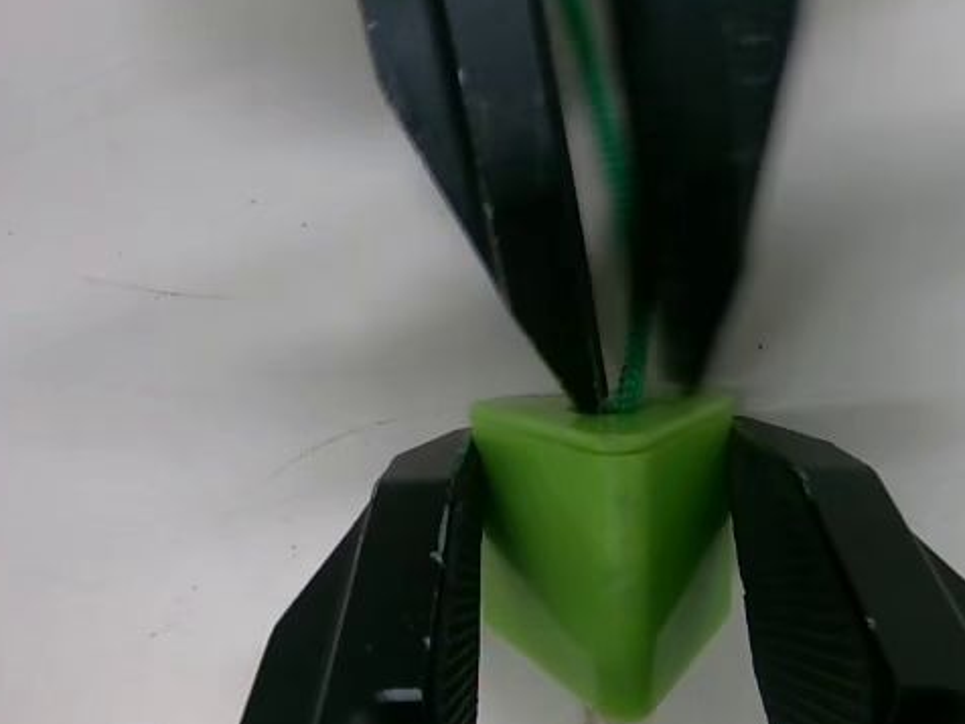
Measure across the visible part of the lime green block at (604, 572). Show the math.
Actual size ≈ 3.2 cm
Opposite edges: (603, 415), (606, 713)
Size in pixels = √((606 - 603)² + (713 - 415)²) = 298 px
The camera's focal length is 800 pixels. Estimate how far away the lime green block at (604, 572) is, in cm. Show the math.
Depth = focal length · actual size / size in pixels = 800 · 3.2 / 298 = 8.6 cm
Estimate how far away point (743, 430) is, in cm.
8.8
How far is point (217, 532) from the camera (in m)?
0.105
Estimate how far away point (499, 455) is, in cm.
8.8
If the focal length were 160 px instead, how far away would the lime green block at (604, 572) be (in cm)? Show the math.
Depth = focal length · actual size / size in pixels = 160 · 3.2 / 298 = 1.7 cm
